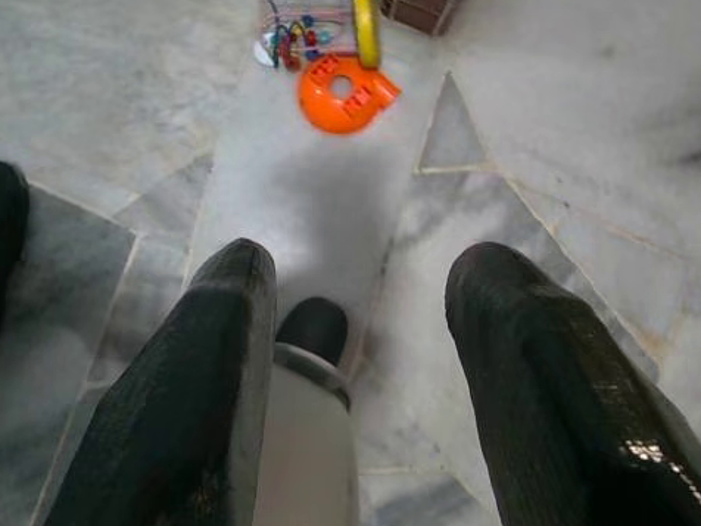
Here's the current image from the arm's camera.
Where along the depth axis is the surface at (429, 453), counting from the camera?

66.0 centimeters.

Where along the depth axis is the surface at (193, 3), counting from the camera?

62.2 centimeters.

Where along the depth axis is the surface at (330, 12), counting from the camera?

62.3 centimeters.

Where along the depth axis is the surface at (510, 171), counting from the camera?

65.5 centimeters.

